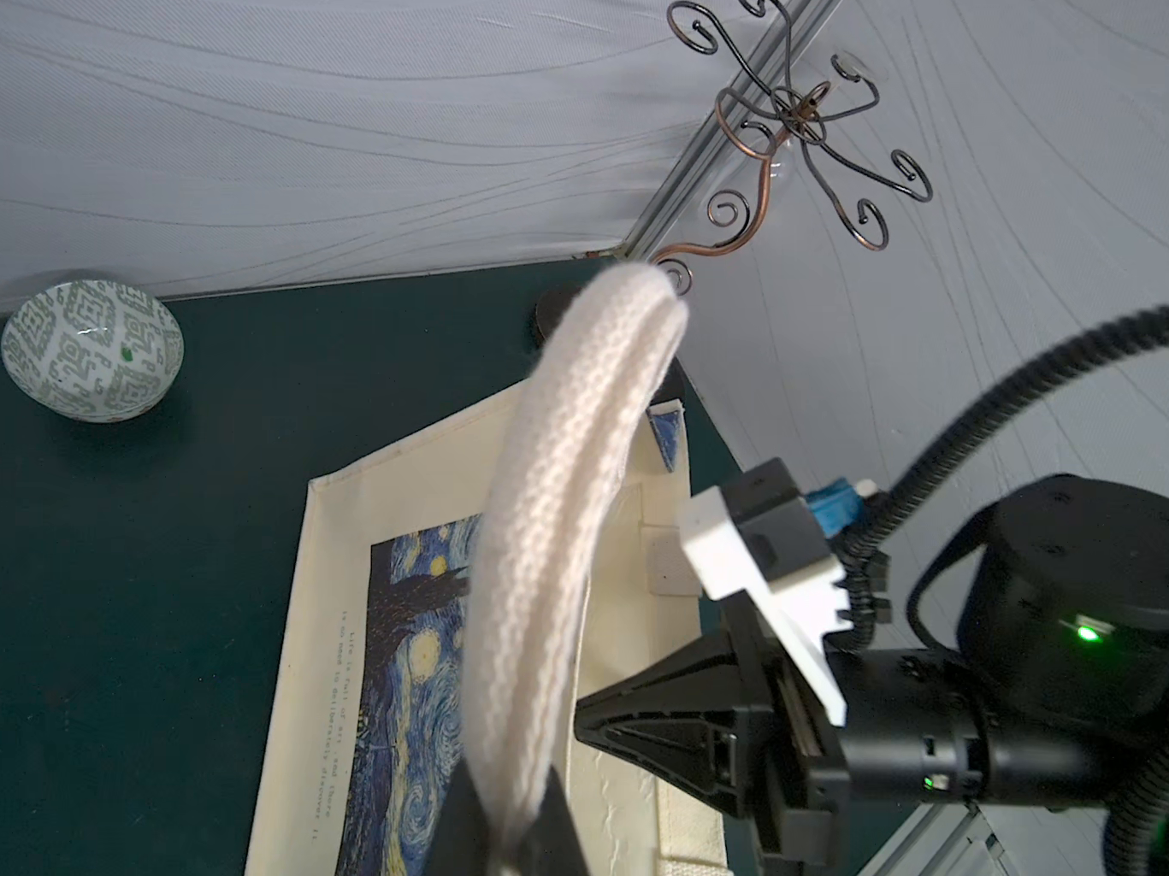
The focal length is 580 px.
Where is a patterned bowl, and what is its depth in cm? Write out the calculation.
Location: (91, 349)
Edge pixels: (59, 414), (124, 284)
Span in pixels = √((124 − 59)² + (414 − 284)²) = 145 px
True span ≈ 11.7 cm
Distance = focal length × true span ÷ span in pixels = 580 × 11.7 ÷ 145 = 46.8 cm
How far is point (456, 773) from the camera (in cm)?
8.8
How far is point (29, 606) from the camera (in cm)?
41.1
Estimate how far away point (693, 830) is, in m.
0.248
